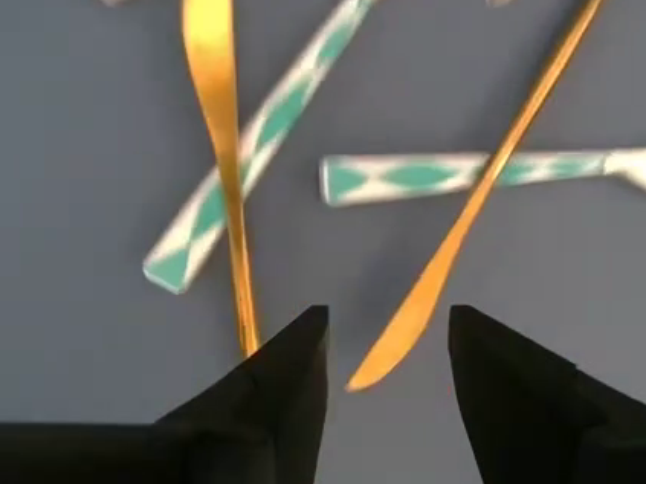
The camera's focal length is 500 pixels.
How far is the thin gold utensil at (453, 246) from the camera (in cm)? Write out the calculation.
Physical size: about 17.0 cm
Edge pixels: (367, 387), (595, 16)
Size in pixels = sqrt((595 - 367)^2 + (387 - 16)^2) = 435 px
Depth = focal length * physical size / size in pixels = 500 * 17.0 / 435 = 19.5 cm
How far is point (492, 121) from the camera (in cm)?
19.0
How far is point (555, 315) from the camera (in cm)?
21.6
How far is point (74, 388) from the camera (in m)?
0.169
